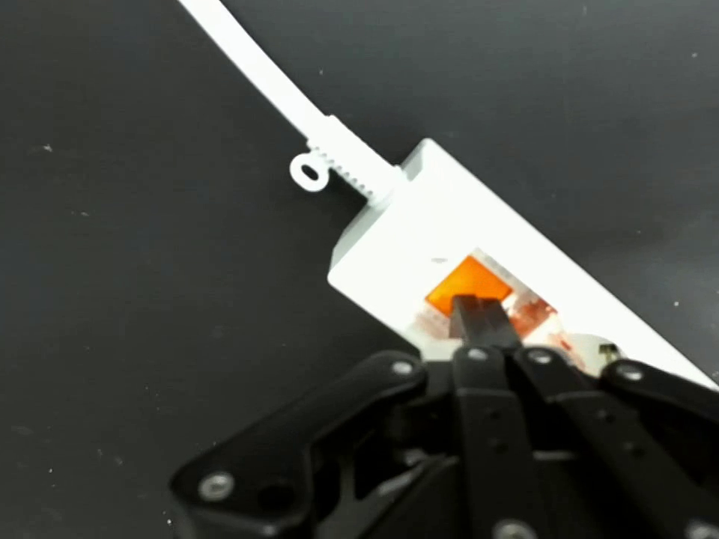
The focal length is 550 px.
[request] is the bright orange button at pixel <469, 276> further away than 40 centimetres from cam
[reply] No
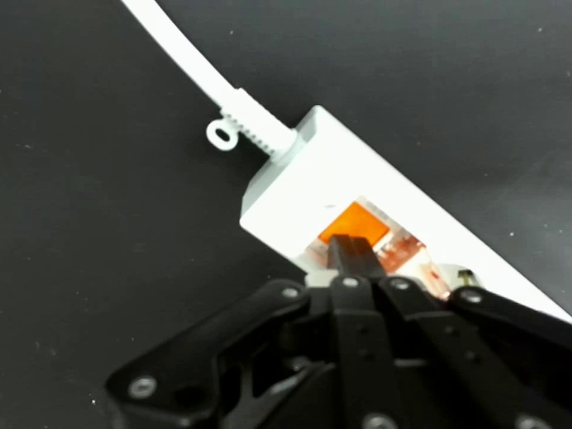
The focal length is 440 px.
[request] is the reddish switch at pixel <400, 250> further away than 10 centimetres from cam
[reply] Yes
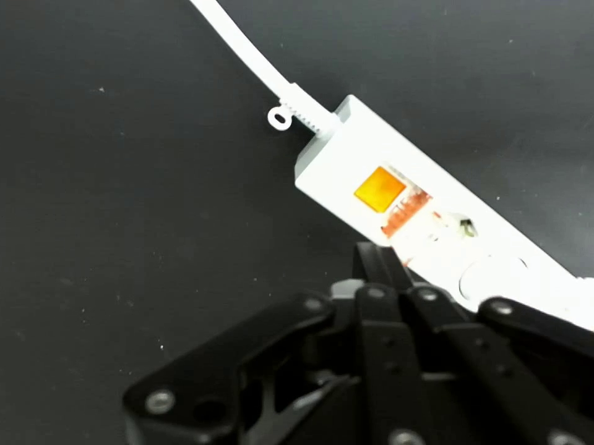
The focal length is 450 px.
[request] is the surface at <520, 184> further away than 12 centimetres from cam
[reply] Yes
